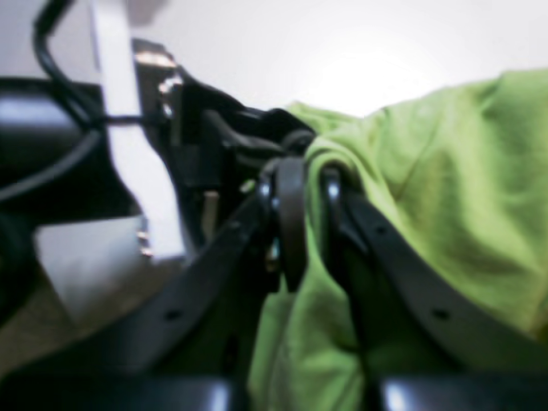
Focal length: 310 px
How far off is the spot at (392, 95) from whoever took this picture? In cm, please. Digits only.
20.9
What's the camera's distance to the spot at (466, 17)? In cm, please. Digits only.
21.3
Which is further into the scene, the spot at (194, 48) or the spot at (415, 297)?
spot at (194, 48)
